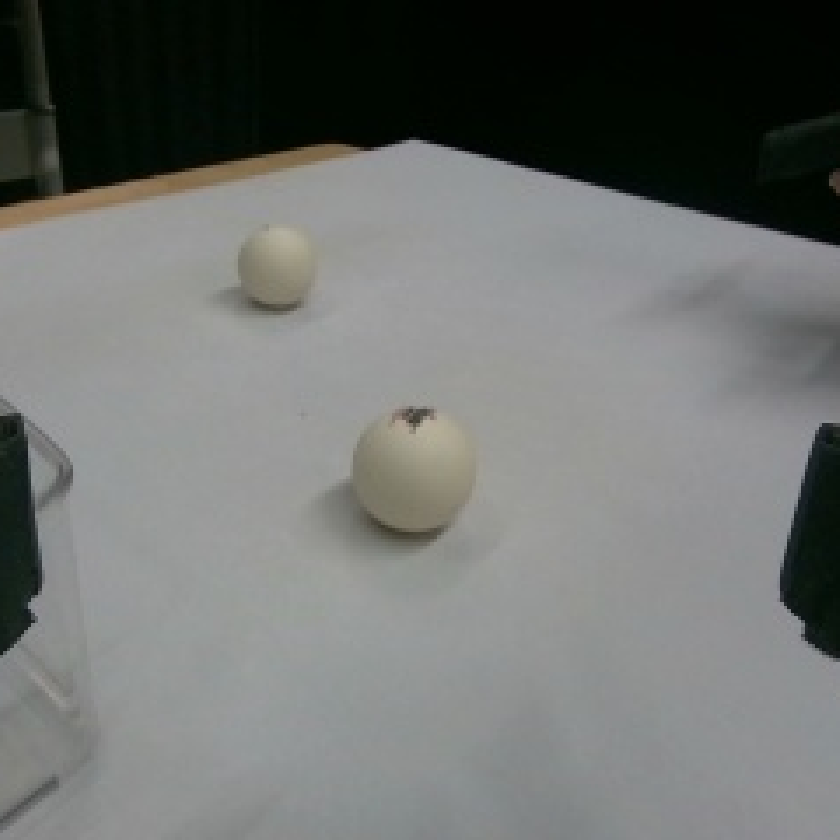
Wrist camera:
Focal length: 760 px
### Jaw opening for the white ping-pong ball at pixel 414,470? Round it. Use a full sentence.
The real width of the white ping-pong ball at pixel 414,470 is roughly 4 centimeters.

